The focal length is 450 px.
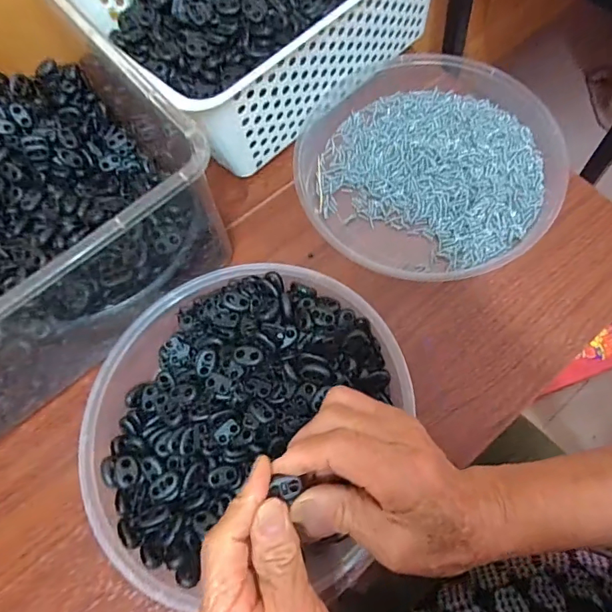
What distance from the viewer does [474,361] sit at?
34.3 centimetres

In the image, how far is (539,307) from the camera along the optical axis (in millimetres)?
358

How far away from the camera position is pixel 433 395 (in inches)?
13.43

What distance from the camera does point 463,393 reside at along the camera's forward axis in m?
0.34

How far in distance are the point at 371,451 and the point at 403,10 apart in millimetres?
402

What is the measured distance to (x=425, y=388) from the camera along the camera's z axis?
346mm

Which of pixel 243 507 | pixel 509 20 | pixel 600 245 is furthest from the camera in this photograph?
pixel 509 20

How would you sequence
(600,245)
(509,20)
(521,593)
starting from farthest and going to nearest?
(509,20) > (600,245) > (521,593)

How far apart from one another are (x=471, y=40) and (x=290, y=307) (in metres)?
1.00

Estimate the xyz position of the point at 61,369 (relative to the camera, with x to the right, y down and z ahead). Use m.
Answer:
(-0.186, 0.048, 0.384)

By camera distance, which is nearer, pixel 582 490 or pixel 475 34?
pixel 582 490

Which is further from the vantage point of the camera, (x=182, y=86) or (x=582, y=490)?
(x=182, y=86)

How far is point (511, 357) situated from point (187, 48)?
1.251 feet

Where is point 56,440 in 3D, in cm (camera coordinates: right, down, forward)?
(-18.6, 10.1, 38.1)

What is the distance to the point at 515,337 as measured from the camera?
0.35 meters

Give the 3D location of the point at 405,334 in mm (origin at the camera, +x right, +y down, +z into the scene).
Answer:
(83, 23, 365)

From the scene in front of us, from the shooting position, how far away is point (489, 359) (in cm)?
34.2

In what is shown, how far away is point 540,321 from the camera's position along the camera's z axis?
13.95 inches

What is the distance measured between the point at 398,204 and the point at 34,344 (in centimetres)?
29.4

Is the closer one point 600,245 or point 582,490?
point 582,490

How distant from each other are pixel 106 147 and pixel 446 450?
1.337 ft

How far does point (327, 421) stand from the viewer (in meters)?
0.24

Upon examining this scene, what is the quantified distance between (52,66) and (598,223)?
1.715 ft
